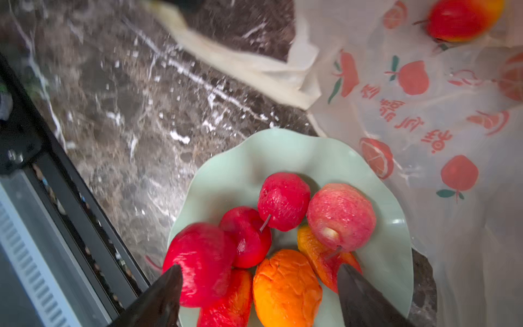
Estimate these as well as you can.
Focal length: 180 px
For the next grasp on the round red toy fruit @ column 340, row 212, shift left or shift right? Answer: right
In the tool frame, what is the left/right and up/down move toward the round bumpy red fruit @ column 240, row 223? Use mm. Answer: left 20, then down 42
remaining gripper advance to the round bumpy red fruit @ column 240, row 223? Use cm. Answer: 7.9
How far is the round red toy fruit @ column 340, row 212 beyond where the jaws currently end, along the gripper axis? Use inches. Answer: 2.4
